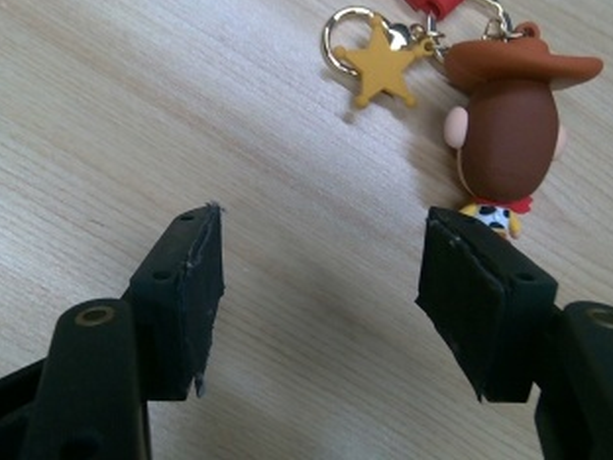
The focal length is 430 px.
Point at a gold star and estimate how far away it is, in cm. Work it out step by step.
Position in the image: (380, 61)
Edges: (334, 50), (404, 72)
Size in pixels = √((404 − 334)² + (72 − 50)²) = 73 px
True size ≈ 2.3 cm
Depth = focal length × true size ÷ size in pixels = 430 × 2.3 ÷ 73 = 13.5 cm
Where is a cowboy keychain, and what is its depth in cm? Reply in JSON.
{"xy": [503, 130], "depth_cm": 11.5}
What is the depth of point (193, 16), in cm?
13.1
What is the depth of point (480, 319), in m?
0.08
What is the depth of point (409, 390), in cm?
12.8
